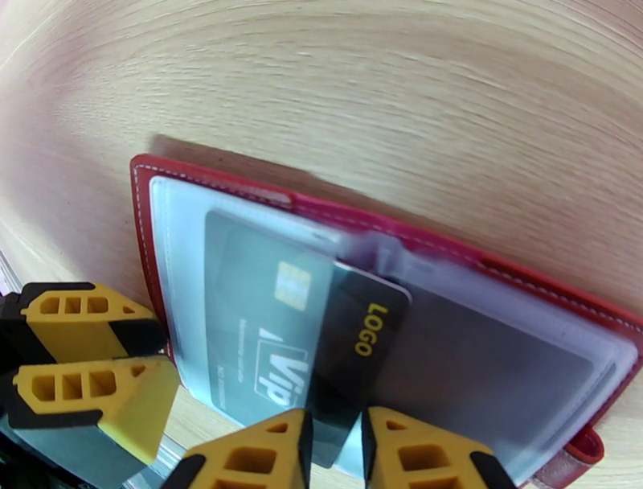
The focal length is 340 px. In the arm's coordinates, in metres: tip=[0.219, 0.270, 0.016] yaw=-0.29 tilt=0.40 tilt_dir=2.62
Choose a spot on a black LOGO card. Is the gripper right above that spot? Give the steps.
Black LOGO card: pixel (366, 330)
Going straight down, the gripper lands at: (344, 415)
Offset right in the picture ≈ 0.005 m
Offset up in the picture ≈ 0.033 m
Picture right, in the arm's axes = (cos(yaw), sin(yaw)) = (cos(-0.29), sin(-0.29)) = (0.958, -0.286)
Picture up, in the arm's axes = (-sin(yaw), cos(yaw)) = (0.286, 0.958)
Move = offset right · picture right + offset up · picture up = 0.005 · (0.958, -0.286) + 0.033 · (0.286, 0.958) = (0.014, 0.030) m
New position = tip + move = (0.219, 0.270) + (0.014, 0.030) = (0.233, 0.300) m
Distance to move = √(0.014² + 0.030²) = 0.033 m
Lined up (within 0.02 m)? 0.033 ≥ 0.02, so no
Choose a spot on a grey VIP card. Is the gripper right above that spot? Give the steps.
Grey VIP card: pixel (249, 322)
Going straight down, the gripper lands at: (344, 415)
Offset right in the picture ≈ -0.029 m
Offset up in the picture ≈ 0.027 m
Picture right, in the arm's axes = (cos(yaw), sin(yaw)) = (cos(-0.29), sin(-0.29)) = (0.958, -0.286)
Picture up, in the arm's axes = (-sin(yaw), cos(yaw)) = (0.286, 0.958)
Move = offset right · picture right + offset up · picture up = -0.029 · (0.958, -0.286) + 0.027 · (0.286, 0.958) = (-0.020, 0.034) m
New position = tip + move = (0.219, 0.270) + (-0.020, 0.034) = (0.199, 0.304) m
Distance to move = √((-0.020)² + 0.034²) = 0.039 m
Lined up (within 0.02 m)? 0.039 ≥ 0.02, so no
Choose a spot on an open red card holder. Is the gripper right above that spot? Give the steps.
Open red card holder: pixel (482, 256)
Going straight down, the gripper lands at: (344, 415)
Offset right in the picture ≈ 0.029 m
Offset up in the picture ≈ 0.054 m
Picture right, in the arm's axes = (cos(yaw), sin(yaw)) = (cos(-0.29), sin(-0.29)) = (0.958, -0.286)
Picture up, in the arm's axes = (-sin(yaw), cos(yaw)) = (0.286, 0.958)
Move = offset right · picture right + offset up · picture up = 0.029 · (0.958, -0.286) + 0.054 · (0.286, 0.958) = (0.043, 0.043) m
New position = tip + move = (0.219, 0.270) + (0.043, 0.043) = (0.262, 0.313) m
Distance to move = √(0.043² + 0.043²) = 0.061 m
Lined up (within 0.02 m)? 0.061 ≥ 0.02, so no
